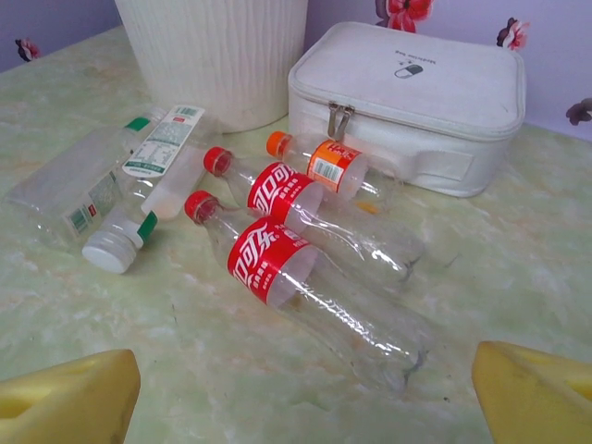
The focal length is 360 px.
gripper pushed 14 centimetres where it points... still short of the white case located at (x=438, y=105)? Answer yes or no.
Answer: yes
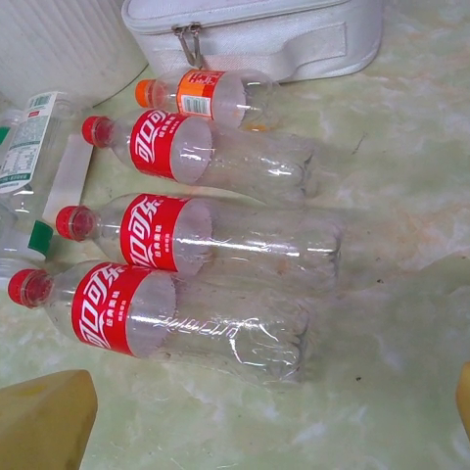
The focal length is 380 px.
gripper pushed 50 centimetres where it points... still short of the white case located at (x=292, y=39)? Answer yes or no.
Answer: no
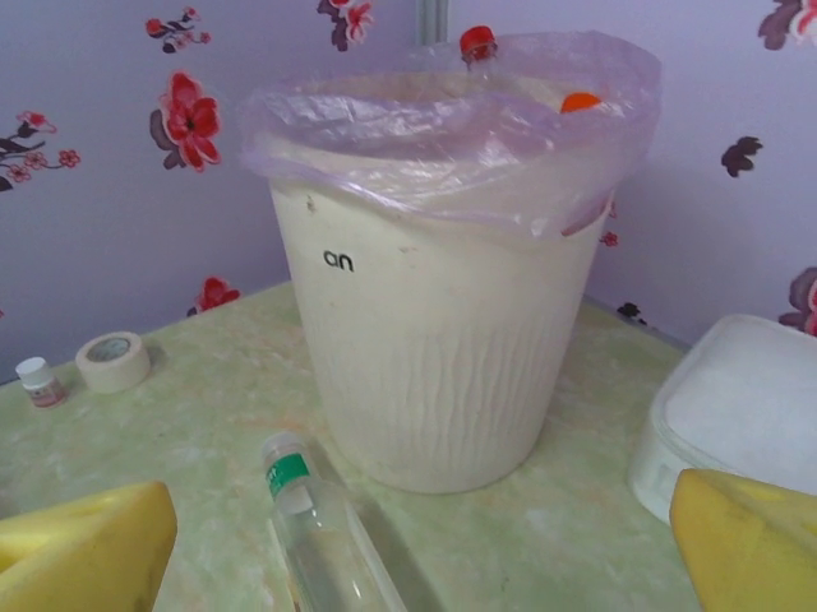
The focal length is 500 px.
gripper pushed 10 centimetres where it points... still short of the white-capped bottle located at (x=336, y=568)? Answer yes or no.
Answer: yes
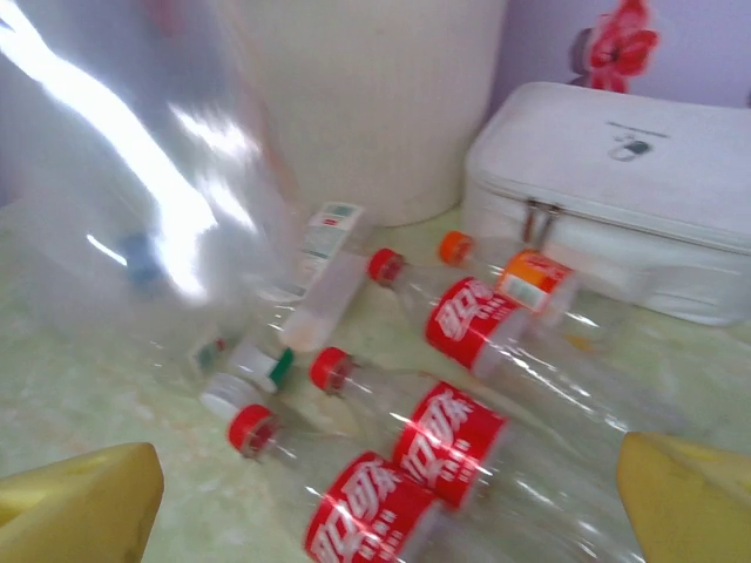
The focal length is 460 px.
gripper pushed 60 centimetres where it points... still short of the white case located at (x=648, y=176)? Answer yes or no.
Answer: no
